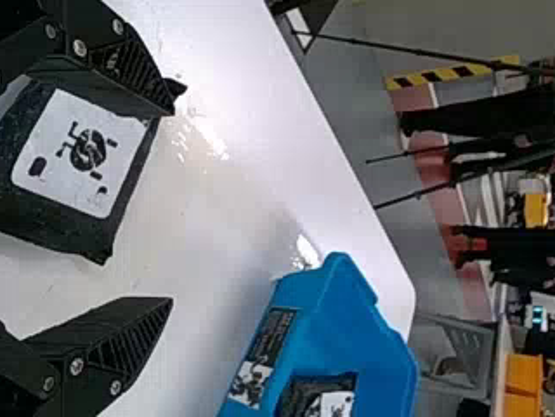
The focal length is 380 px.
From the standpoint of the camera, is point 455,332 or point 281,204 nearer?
point 281,204

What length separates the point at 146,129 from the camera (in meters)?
0.254

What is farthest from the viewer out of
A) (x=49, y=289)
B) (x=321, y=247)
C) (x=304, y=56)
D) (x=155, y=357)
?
(x=304, y=56)

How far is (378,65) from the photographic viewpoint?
2.424 meters

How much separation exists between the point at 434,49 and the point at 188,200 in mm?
2334

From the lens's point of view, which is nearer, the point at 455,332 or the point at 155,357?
the point at 155,357

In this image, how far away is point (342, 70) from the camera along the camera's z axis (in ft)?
6.825

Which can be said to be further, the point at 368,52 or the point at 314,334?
the point at 368,52

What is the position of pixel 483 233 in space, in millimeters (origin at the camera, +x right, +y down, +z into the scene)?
(2178, 266, 3818)

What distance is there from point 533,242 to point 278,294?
3969 millimetres

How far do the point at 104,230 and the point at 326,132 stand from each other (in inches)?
12.50

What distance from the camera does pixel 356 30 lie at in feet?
7.373

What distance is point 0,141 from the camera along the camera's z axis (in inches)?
7.92

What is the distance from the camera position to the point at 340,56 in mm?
2058

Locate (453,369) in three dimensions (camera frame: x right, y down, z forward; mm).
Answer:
(1576, 1439, 3241)

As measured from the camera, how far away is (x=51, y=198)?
0.697 ft

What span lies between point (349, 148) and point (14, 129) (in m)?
2.037

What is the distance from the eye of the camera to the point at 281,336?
33.6cm

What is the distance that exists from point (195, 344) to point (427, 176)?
10.654 feet

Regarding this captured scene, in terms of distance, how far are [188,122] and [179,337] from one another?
0.176 m

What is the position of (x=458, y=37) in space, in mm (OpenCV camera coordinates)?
(1041, -984, 2069)

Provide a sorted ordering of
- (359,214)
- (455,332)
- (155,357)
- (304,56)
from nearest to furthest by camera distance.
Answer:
1. (155,357)
2. (359,214)
3. (304,56)
4. (455,332)

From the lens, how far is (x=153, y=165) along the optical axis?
0.956 ft
